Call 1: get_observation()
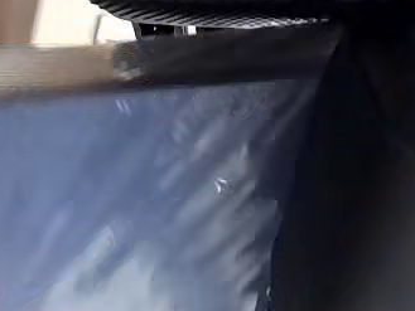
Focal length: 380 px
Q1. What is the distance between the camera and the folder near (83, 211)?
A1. The camera sees the folder near (83, 211) at a depth of 0.092m.

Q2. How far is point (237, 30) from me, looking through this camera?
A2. The depth of point (237, 30) is 0.082m.

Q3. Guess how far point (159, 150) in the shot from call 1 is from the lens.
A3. In camera coordinates, point (159, 150) in the shot from call 1 has a depth of 0.082m.

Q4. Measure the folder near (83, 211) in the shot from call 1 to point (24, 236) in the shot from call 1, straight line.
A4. From the folder near (83, 211) in the shot from call 1 to point (24, 236) in the shot from call 1 it is 0.018m.

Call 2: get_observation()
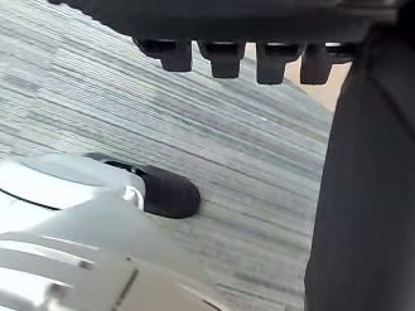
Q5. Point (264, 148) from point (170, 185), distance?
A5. The real-world distance between point (264, 148) and point (170, 185) is approximately 0.168m.

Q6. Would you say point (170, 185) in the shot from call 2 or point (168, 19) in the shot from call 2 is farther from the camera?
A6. Looking at point (170, 185) in the shot from call 2 and point (168, 19) in the shot from call 2, the one further back is point (170, 185) in the shot from call 2.

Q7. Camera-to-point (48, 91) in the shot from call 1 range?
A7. Point (48, 91) in the shot from call 1 sits 0.079m from the camera.

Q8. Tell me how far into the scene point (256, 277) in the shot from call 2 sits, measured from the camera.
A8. In camera coordinates, point (256, 277) in the shot from call 2 has a depth of 0.632m.

